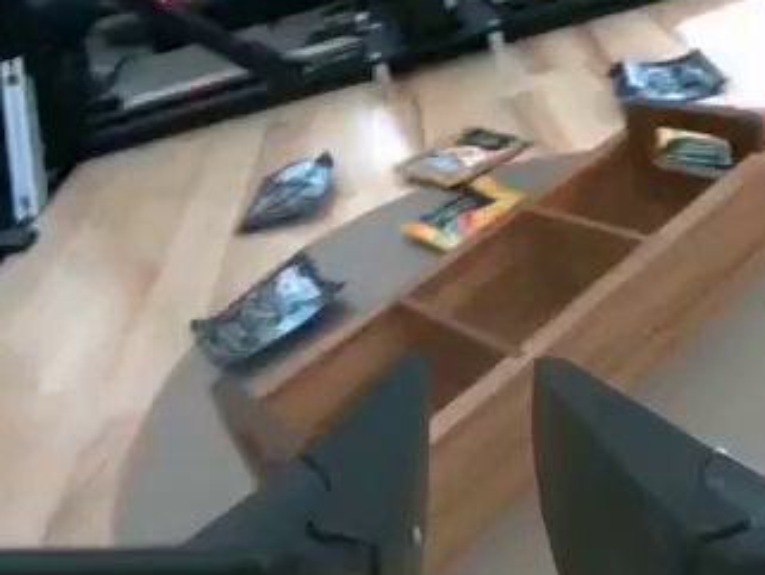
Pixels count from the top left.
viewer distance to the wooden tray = 30.7 cm
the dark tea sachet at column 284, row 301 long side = 7.2 cm
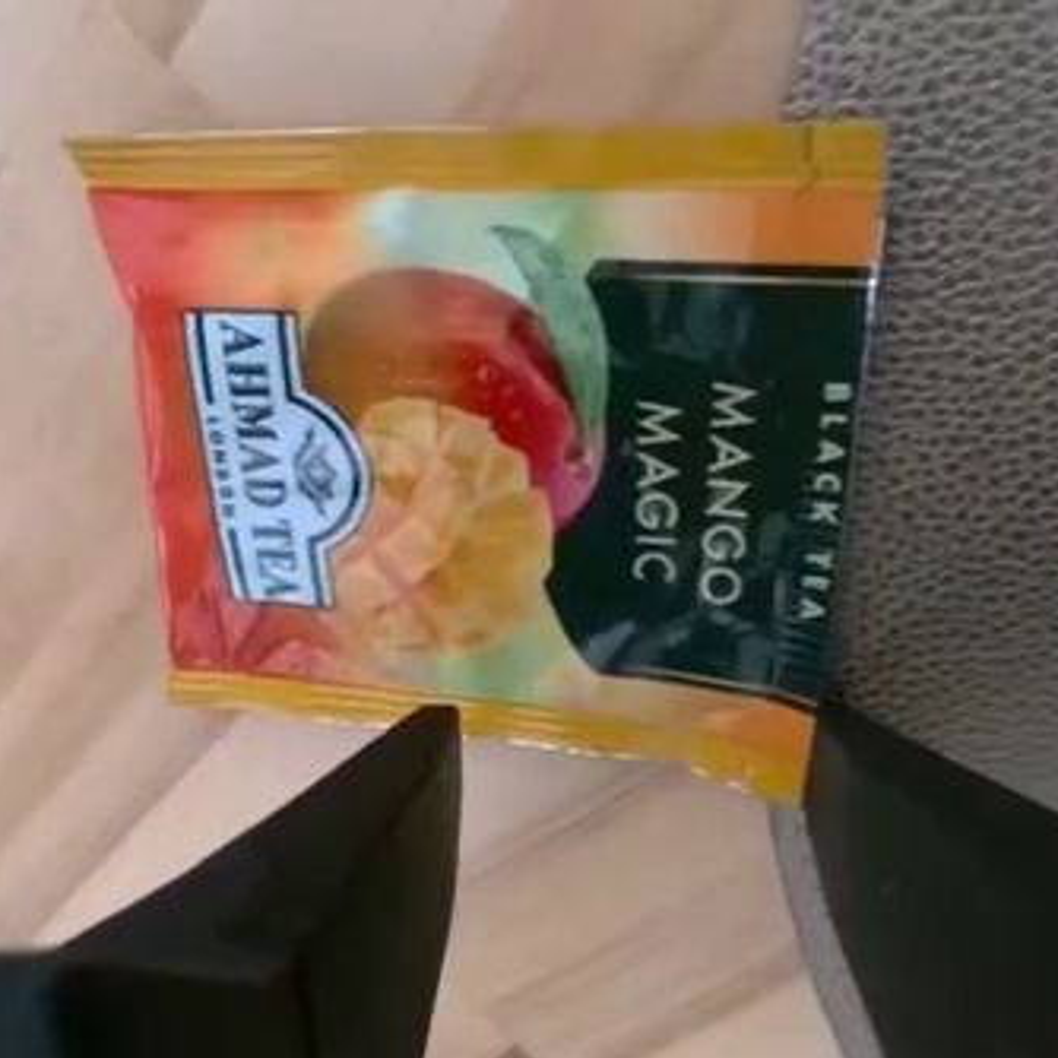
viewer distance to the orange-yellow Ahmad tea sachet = 9.5 cm
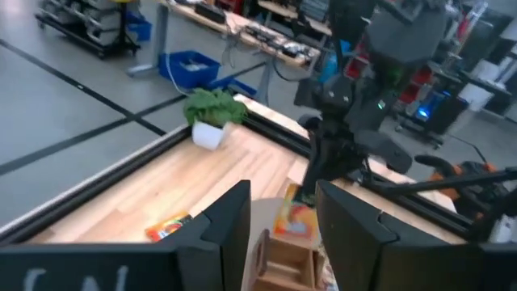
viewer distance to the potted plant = 54.4 cm
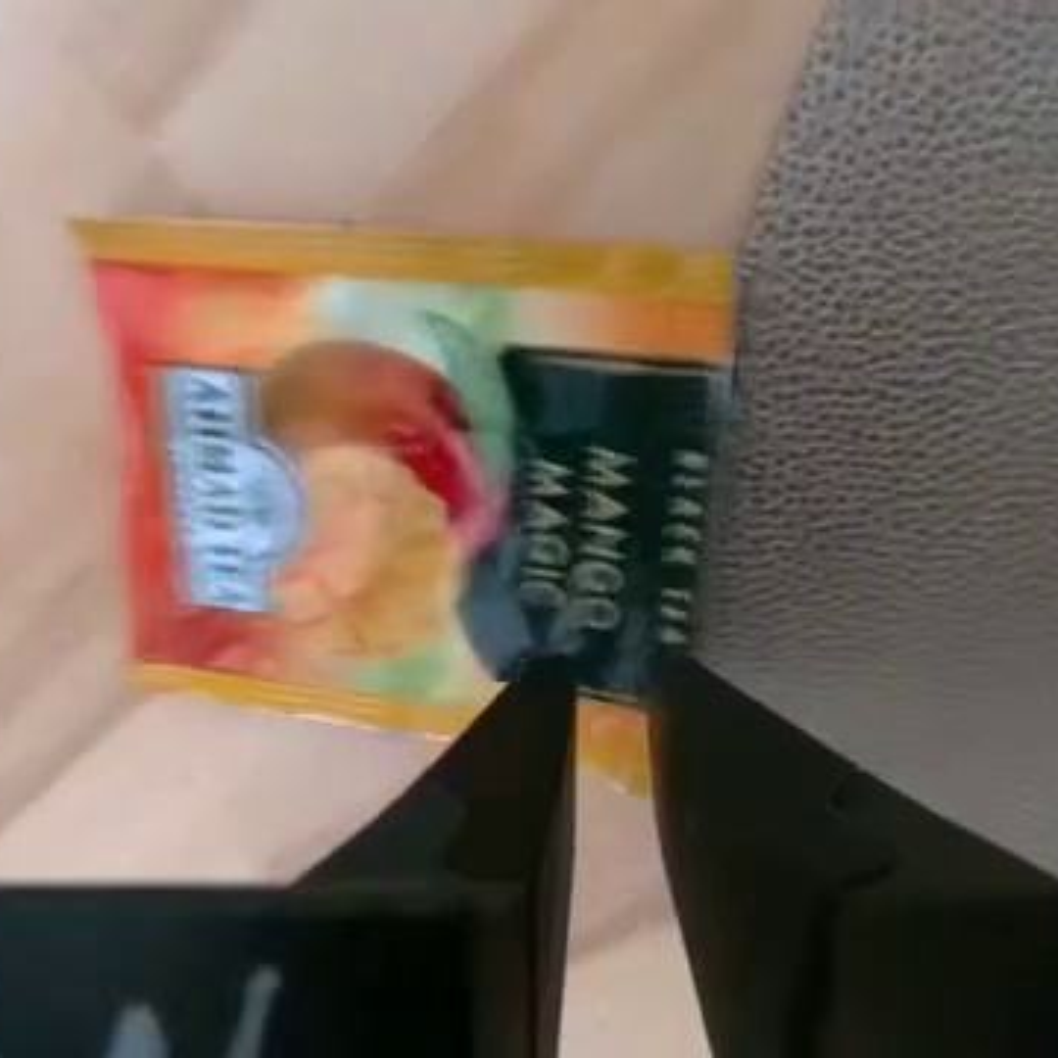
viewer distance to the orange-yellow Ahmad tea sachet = 10.6 cm
